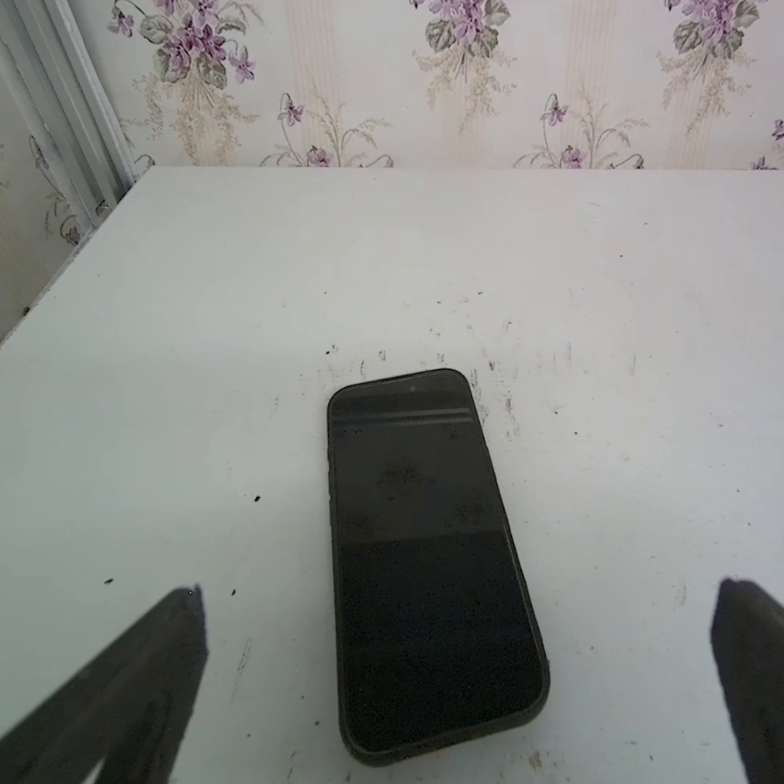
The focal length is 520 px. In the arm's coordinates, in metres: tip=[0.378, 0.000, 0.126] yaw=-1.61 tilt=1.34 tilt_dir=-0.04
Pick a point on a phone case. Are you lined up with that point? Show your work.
Phone case: at (528, 714)
Spot straight below the gripper: (467, 781)
Gap right in the image: about 0.021 m
Gap up in the image: about 0.017 m
Image right, in the arm's axes = (cos(yaw), sin(yaw)) = (cos(-1.61), sin(-1.61)) = (-0.039, -0.999)
Image up, in the arm's axes = (-sin(yaw), cos(yaw)) = (0.999, -0.039)
Move = gap right * image right + gap up * image up = 0.021 * (-0.039, -0.999) + 0.017 * (0.999, -0.039) = (0.016, -0.022) m
Goal = tip + move = (0.378, 0.000) + (0.016, -0.022) = (0.394, -0.022) m
Distance to move = sqrt(0.016^2 + (-0.022)^2) = 0.027 m
Lined up (within 0.02 m)? 0.027 >= 0.02, so no
